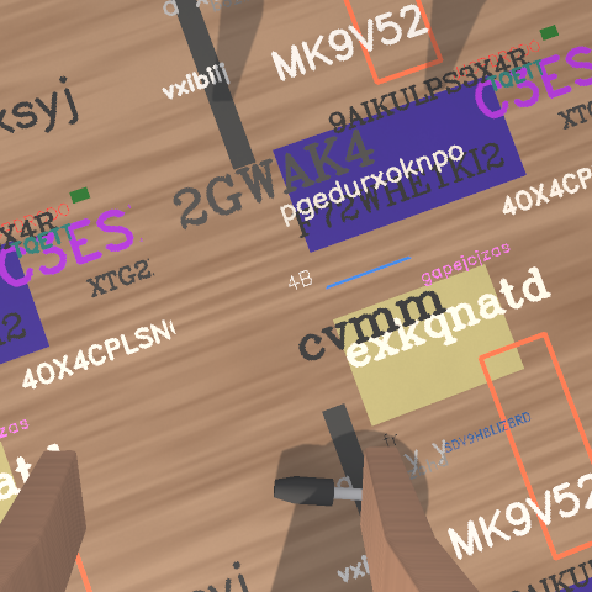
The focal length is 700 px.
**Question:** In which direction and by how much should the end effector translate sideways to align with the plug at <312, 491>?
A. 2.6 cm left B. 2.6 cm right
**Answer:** B

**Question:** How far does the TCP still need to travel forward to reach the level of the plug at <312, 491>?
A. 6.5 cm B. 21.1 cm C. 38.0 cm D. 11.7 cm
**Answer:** A

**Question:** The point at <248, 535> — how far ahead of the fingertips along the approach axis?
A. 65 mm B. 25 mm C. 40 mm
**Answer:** A

